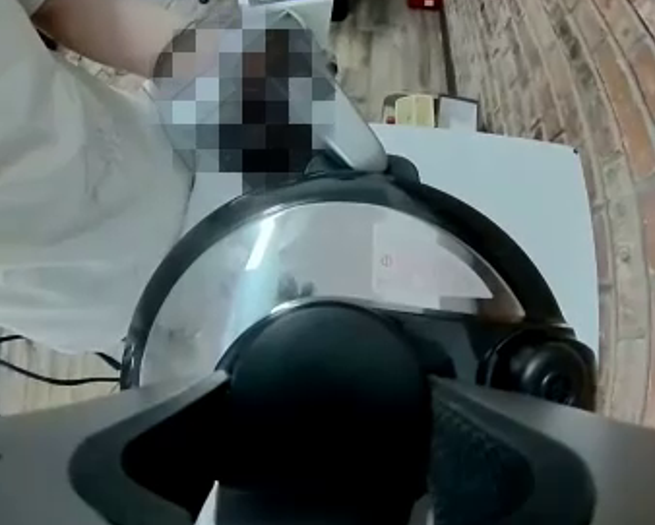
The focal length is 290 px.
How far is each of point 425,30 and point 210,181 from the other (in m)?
1.671

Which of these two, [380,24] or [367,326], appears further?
[380,24]

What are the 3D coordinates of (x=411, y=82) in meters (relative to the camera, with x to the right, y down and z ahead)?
(0.422, -0.888, 1.275)

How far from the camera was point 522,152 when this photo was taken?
36.7 cm

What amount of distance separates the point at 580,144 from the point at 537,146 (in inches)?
4.12

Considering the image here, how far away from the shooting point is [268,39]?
6.33 inches

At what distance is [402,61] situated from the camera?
1.310 meters

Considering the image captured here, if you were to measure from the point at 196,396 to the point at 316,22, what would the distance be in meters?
0.224

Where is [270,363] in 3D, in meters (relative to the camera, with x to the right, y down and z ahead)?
(-0.019, 0.035, 0.098)

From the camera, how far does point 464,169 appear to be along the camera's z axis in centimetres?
37.3

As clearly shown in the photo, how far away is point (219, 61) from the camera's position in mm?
159

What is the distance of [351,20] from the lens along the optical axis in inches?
55.79

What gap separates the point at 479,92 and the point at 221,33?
3.279 feet

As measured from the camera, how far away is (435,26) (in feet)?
4.385

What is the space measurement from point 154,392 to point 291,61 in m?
0.188

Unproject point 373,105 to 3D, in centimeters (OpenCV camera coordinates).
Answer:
(21.9, -74.3, 127.6)

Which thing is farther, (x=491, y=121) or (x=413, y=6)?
(x=413, y=6)

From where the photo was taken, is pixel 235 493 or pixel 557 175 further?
pixel 557 175

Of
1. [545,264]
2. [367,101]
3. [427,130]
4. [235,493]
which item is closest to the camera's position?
[235,493]

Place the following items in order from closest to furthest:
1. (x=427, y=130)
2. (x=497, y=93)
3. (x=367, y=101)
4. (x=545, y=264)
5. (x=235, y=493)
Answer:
(x=235, y=493) < (x=545, y=264) < (x=427, y=130) < (x=497, y=93) < (x=367, y=101)

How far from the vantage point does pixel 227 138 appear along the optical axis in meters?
0.195

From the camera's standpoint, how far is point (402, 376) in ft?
0.320

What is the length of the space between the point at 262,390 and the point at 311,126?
139 mm
